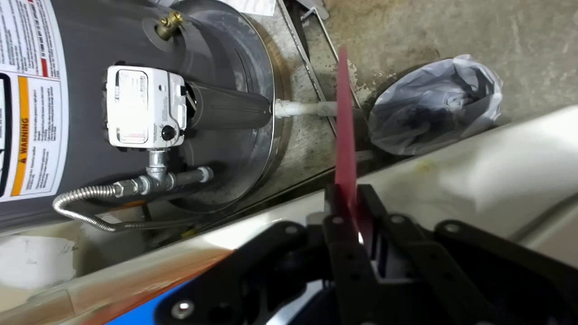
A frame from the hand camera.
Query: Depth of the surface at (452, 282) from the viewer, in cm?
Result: 8.6 cm
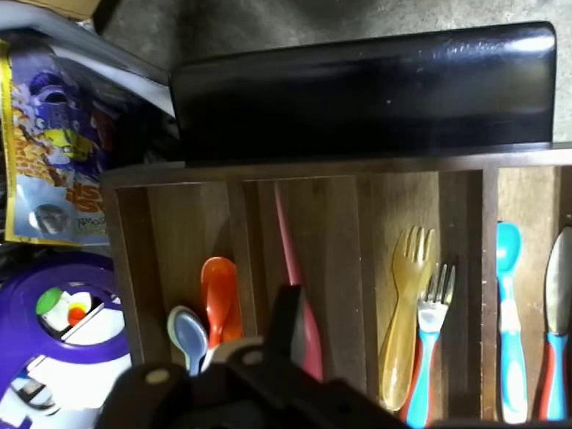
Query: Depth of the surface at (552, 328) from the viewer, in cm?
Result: 32.2 cm
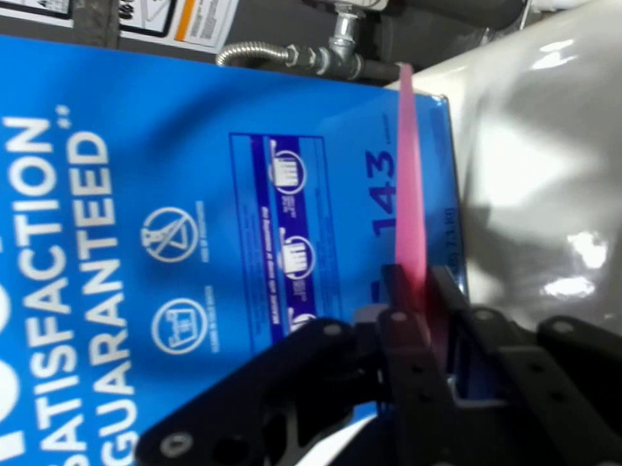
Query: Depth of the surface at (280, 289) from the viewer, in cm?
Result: 18.9 cm
